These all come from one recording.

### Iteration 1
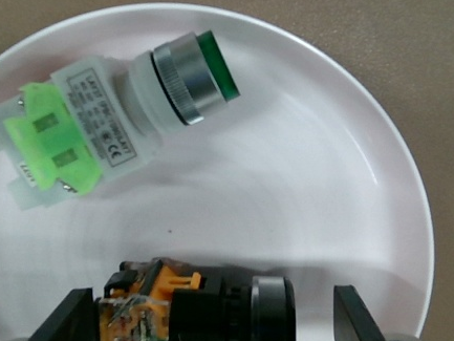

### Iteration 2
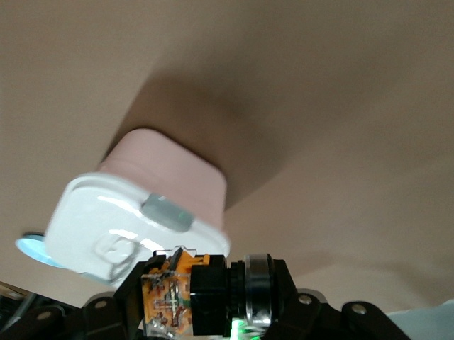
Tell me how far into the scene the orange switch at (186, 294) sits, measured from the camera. 12.9 centimetres
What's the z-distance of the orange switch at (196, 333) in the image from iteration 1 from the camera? 13.8 centimetres
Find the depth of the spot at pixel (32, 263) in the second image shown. 101.0 centimetres
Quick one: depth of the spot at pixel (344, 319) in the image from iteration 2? 10.2 centimetres
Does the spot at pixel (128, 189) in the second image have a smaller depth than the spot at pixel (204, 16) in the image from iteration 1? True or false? false
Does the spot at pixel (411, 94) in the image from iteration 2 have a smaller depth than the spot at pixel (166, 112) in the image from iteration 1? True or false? false
